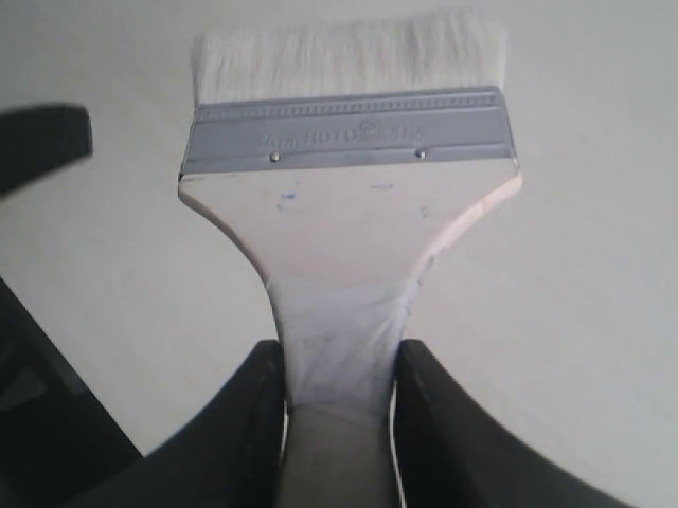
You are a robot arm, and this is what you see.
what depth is the point at (459, 439) at
[cm] 7.7 cm
From this vantage point, how far off is the point at (656, 79)? [cm] 34.8 cm
How far back from the lens is the point at (518, 29)? [cm] 37.7 cm
From where the camera is, is the point at (362, 458) the more distant one compared to the point at (530, 396)? no
